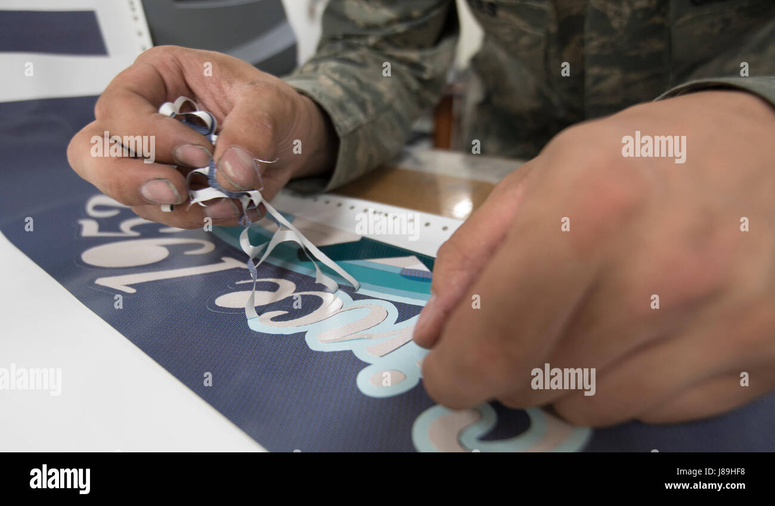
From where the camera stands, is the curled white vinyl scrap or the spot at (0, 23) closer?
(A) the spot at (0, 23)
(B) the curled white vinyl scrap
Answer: (B) the curled white vinyl scrap
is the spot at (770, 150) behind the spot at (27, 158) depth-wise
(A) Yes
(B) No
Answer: (B) No
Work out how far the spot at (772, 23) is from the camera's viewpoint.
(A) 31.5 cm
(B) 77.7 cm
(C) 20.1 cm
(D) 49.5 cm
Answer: (A) 31.5 cm
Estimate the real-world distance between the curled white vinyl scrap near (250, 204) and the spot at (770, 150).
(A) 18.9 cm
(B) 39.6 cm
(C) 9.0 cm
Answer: (A) 18.9 cm
